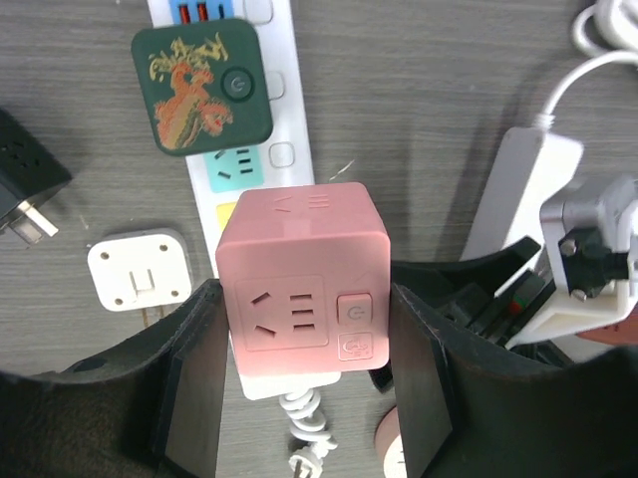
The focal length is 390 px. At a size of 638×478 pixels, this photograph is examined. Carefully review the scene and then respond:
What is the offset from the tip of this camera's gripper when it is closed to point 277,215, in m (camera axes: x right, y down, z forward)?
(-0.012, -0.028, -0.006)

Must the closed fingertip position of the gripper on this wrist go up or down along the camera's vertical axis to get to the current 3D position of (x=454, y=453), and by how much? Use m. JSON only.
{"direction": "down", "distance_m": 0.023}

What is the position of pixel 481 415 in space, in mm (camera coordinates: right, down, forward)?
(26, 28, 62)

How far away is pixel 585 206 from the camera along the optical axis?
14.3cm

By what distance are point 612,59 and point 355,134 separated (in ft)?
0.60

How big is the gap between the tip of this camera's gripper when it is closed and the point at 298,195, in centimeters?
3.9

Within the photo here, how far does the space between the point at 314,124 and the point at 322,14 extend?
7.0 centimetres

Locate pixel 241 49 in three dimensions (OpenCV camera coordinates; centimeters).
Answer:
(-3.5, -8.6, 17.4)

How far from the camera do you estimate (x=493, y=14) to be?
0.27 m

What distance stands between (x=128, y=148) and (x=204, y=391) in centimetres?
21.6

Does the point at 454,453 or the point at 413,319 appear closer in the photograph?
the point at 454,453

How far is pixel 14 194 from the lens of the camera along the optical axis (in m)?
0.21

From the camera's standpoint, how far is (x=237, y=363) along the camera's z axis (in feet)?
0.48

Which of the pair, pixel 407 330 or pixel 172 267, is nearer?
pixel 407 330

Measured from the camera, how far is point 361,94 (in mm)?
274

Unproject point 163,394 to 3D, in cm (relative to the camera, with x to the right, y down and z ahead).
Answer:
(-2.9, 2.9, 7.3)

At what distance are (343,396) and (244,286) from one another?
26.5 centimetres

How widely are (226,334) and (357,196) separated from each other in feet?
0.23

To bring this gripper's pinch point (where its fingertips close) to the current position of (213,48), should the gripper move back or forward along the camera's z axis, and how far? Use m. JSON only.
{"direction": "forward", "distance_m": 0.022}

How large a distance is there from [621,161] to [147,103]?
1.182 ft

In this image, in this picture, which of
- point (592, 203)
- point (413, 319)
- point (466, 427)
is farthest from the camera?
point (592, 203)

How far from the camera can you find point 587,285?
6.04 inches

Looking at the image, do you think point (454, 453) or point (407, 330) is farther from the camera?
point (407, 330)

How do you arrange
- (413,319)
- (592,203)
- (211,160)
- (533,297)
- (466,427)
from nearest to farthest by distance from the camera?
(466,427), (413,319), (592,203), (533,297), (211,160)

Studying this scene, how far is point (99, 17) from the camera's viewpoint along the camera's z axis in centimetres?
23.5

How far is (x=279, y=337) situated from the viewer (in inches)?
5.57

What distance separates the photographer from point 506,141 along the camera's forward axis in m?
0.29
